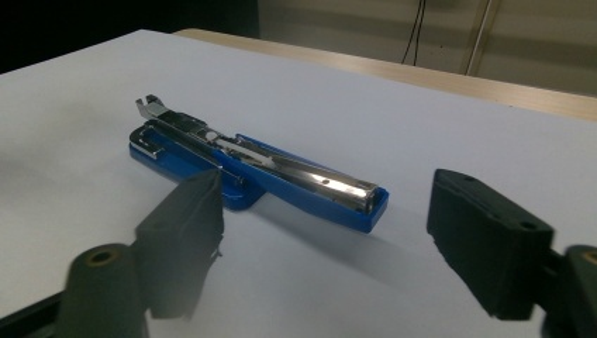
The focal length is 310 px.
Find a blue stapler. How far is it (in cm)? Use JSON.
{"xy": [180, 148], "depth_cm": 22.7}
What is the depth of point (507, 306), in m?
0.071
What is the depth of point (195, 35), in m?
0.585
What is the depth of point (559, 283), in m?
0.061
